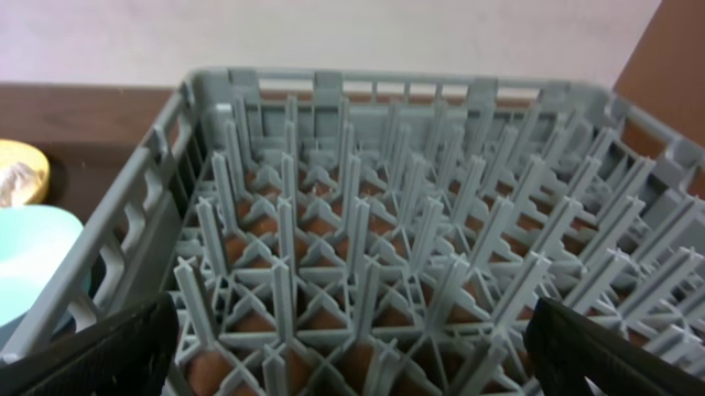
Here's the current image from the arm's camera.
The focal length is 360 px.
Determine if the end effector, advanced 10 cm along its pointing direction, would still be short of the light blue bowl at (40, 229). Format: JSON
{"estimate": true}
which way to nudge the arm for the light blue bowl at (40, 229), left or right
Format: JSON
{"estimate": "left"}
